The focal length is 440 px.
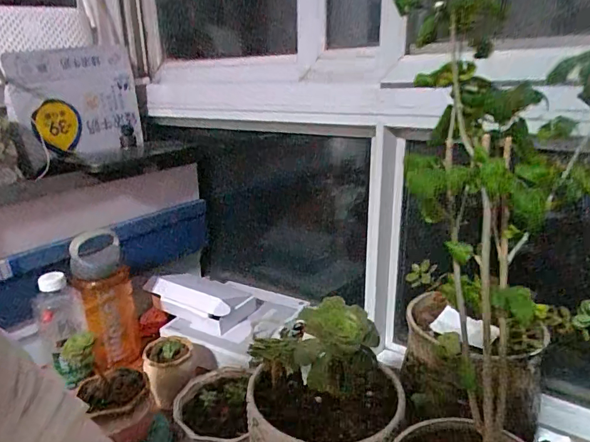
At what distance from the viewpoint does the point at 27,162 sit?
857 millimetres

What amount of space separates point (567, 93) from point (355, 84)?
1.483 ft

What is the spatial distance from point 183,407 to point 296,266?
0.724 m

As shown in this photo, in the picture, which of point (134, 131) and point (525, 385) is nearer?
point (525, 385)

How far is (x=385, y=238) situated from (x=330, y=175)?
22.3 centimetres

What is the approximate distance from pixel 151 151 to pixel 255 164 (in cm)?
26.3

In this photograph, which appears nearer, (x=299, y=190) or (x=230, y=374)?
(x=230, y=374)

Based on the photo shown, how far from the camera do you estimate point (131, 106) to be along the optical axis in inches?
42.33

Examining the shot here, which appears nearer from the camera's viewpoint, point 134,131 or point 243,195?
point 134,131

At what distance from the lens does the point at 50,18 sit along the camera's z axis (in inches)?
36.46

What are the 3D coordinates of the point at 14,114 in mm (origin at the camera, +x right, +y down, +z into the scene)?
(-554, -211, 861)

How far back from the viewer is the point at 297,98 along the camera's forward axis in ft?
2.799

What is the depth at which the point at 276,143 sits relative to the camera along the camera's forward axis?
1.056 metres

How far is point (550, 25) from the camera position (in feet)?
1.637

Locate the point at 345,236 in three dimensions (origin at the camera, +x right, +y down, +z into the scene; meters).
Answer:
(0.147, 0.045, 1.272)

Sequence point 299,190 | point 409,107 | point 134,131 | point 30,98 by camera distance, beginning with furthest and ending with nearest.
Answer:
point 299,190
point 134,131
point 30,98
point 409,107

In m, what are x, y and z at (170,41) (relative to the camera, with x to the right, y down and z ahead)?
(-0.321, -0.463, 1.122)

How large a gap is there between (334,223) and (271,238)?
21.0 cm

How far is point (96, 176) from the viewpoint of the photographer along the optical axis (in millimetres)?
919

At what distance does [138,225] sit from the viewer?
3.330 feet

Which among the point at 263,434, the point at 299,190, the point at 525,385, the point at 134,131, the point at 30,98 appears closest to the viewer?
the point at 263,434

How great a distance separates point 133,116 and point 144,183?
211mm

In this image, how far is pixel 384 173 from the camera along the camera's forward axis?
0.946 m
